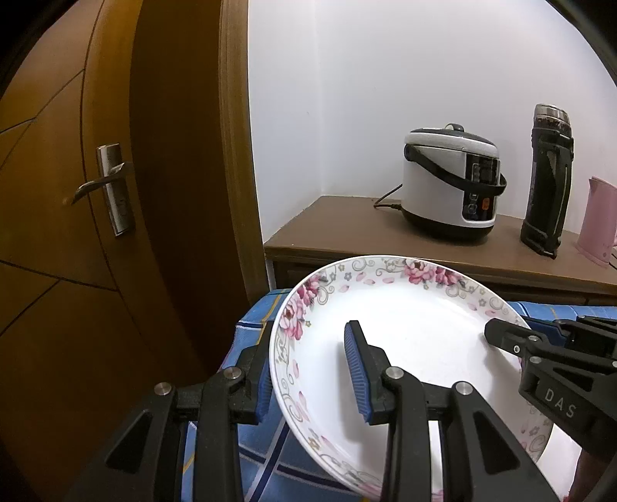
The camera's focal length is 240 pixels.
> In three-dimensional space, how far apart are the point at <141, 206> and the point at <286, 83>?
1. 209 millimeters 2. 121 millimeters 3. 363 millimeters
3
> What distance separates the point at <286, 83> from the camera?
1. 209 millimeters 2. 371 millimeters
2
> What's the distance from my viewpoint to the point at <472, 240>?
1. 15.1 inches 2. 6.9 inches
1
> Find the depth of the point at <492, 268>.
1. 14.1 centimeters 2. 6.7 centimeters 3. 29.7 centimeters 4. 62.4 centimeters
3
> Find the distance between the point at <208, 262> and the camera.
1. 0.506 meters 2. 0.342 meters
2
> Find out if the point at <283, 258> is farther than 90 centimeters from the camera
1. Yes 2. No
2
